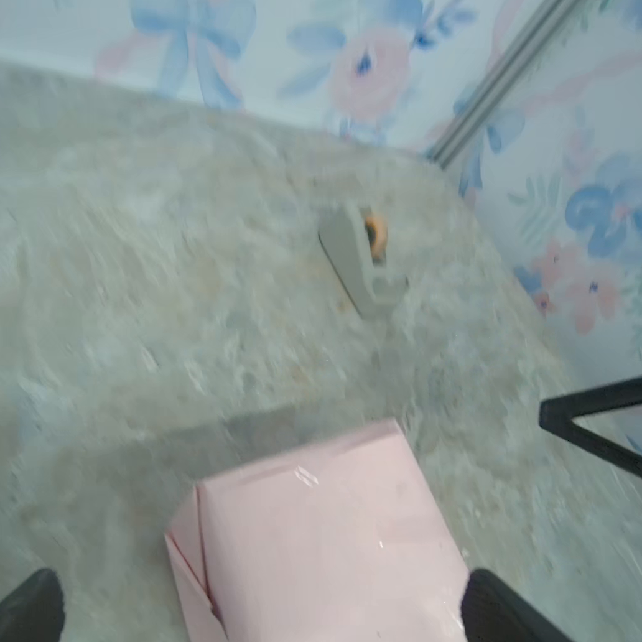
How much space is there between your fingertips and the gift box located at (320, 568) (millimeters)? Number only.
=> 121
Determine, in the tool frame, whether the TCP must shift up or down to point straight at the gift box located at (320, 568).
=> down
